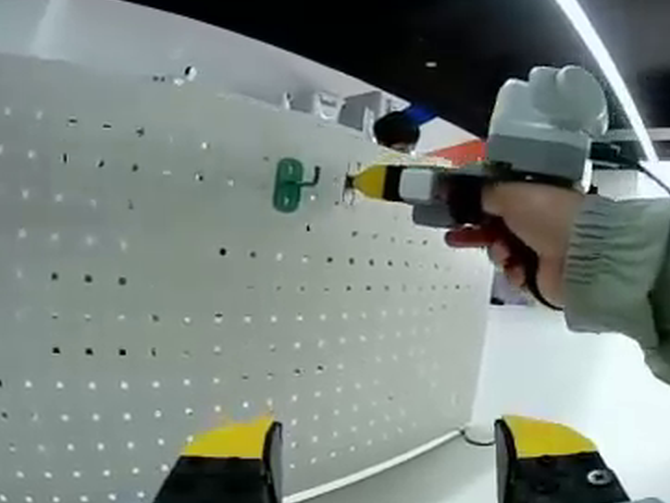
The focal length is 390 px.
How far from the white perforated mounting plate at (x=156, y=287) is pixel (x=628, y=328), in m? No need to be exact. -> Looks like 0.30 metres.
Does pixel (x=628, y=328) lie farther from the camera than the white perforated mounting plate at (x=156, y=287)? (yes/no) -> no
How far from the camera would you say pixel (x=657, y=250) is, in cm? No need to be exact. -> Roughly 15 centimetres from the viewpoint.
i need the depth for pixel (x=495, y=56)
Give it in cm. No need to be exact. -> 292 centimetres.
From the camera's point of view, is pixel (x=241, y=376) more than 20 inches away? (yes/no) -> no
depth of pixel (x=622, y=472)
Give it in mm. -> Pixel (x=622, y=472) sits about 354 millimetres away.
